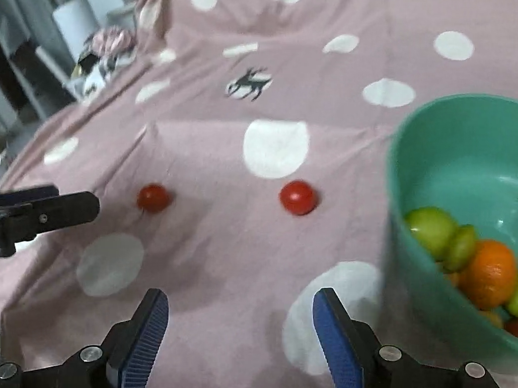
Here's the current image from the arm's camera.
1. Width of the dark red tomato at pixel (154, 199) please.
30 millimetres
2. How wide does the hand have to open to take the small red tomato at pixel (298, 196)?
28 millimetres
3. How much is the distance from the small red tomato at pixel (298, 196) to the green bowl at pixel (472, 156)?
157 millimetres
